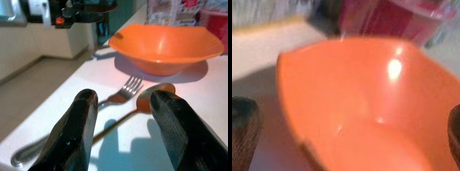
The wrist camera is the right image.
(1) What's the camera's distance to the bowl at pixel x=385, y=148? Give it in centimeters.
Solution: 24.3 cm
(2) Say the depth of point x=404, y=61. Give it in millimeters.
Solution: 271 mm
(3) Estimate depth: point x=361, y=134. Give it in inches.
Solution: 9.5 in
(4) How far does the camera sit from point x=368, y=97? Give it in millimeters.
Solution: 253 mm
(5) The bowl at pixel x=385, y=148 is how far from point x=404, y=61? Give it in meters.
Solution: 0.080 m
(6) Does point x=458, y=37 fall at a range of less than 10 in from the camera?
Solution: no
